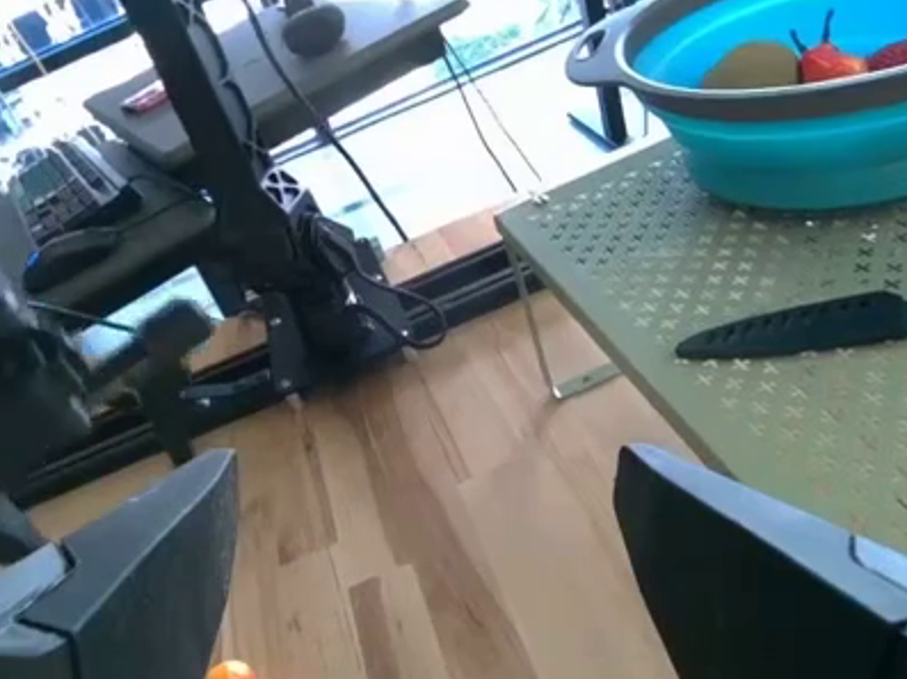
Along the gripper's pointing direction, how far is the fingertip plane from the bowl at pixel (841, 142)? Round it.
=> 8 in
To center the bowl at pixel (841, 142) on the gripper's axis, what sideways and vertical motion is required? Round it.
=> 7 in to the right, 1 in up
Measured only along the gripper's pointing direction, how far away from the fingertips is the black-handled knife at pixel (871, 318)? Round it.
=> 7 in
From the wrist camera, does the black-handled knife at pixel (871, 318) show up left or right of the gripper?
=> right
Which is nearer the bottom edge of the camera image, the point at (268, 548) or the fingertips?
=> the point at (268, 548)
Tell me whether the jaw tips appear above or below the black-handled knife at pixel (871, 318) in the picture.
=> below
